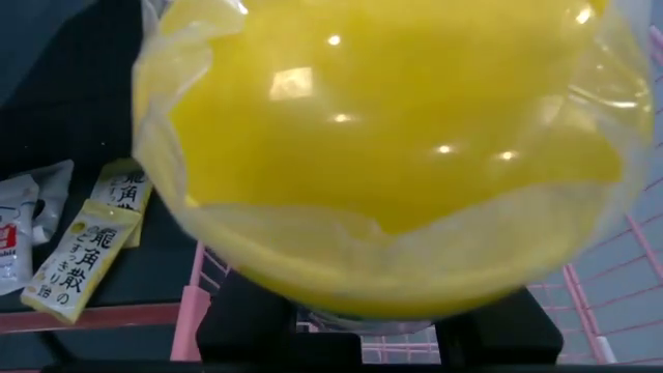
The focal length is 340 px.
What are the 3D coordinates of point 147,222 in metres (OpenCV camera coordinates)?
(-0.331, 0.061, 0.614)

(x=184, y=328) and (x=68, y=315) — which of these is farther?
(x=68, y=315)

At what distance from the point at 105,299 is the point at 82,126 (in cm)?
31.7

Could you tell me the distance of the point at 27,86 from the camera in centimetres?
55.3

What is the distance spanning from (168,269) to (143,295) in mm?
51

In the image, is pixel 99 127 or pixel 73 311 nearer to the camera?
pixel 73 311

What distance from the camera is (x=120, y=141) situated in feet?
2.134

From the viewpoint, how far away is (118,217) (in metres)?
0.605

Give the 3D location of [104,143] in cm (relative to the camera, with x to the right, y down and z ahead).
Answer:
(-44.0, -8.8, 65.7)

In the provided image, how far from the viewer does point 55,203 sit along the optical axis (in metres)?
0.651

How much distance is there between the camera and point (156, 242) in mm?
588

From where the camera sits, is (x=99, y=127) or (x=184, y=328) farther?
(x=99, y=127)

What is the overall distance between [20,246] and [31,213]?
0.059 meters

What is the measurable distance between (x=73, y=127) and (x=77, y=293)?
0.992 ft

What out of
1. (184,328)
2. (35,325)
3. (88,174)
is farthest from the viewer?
(88,174)

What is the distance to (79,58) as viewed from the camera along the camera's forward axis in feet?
1.656

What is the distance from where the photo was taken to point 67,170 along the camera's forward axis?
0.692 m

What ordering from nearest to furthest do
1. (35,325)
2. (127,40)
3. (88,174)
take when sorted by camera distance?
1. (127,40)
2. (35,325)
3. (88,174)

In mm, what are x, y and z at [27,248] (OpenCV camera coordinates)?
(-530, 104, 594)

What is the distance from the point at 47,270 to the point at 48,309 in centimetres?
6.8

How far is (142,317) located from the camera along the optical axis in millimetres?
542

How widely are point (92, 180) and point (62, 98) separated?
0.616 ft

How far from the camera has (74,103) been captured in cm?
57.7
